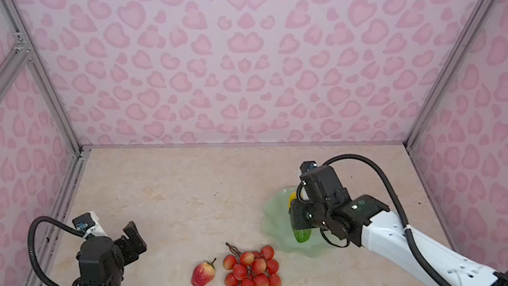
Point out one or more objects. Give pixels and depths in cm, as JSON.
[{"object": "red fake peach", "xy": [203, 273], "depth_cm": 88.9}, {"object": "red lychee bunch", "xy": [247, 271], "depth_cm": 89.6}]
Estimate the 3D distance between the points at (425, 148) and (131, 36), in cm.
101.9
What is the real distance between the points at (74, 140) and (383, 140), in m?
1.105
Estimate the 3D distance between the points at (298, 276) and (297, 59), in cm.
61.6
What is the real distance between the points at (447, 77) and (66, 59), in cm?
111.7
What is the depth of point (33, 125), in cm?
102.7
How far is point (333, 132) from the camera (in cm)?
123.4
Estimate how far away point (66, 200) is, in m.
1.124
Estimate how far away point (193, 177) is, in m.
1.153
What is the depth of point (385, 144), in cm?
126.3
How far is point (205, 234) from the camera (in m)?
1.012
